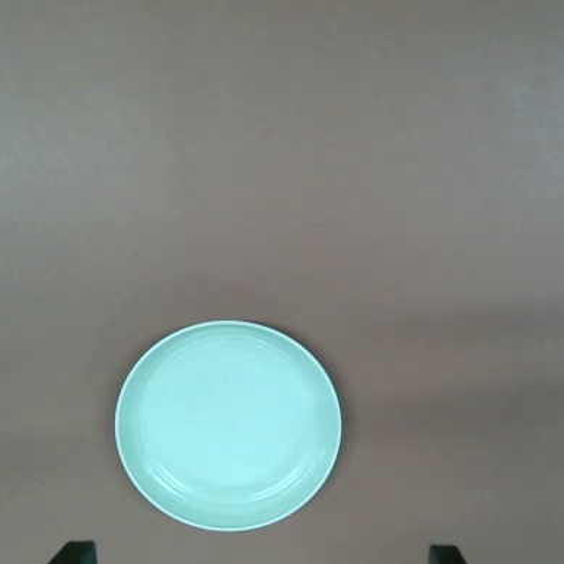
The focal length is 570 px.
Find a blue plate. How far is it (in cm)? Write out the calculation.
Position in the image: (229, 423)
Opposite edges: (115, 425), (340, 425)
Apparent size = 340 - 115 = 225 px
Actual size ≈ 19.8 cm
Depth = focal length · actual size / apparent size = 570 · 19.8 / 225 = 50.2 cm
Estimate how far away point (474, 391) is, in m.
0.527
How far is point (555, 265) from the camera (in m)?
0.503
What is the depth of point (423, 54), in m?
0.456
